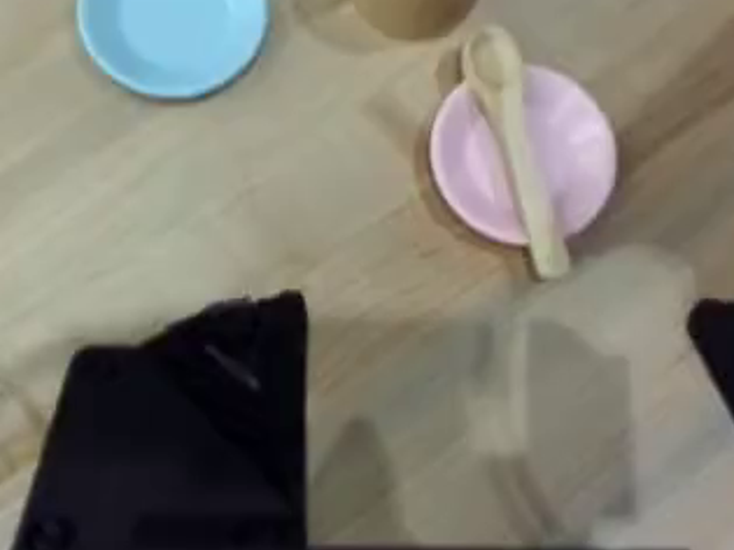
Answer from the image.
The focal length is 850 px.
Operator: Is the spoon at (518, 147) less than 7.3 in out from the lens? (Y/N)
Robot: N
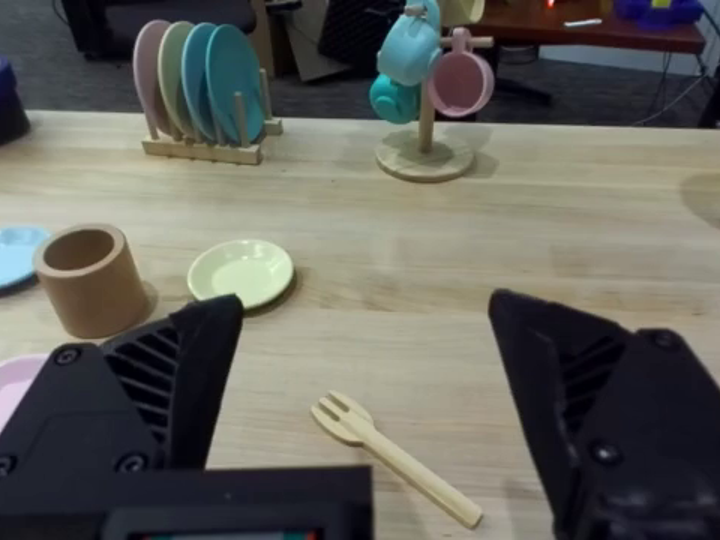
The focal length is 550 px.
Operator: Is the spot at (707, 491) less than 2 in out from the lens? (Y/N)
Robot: N
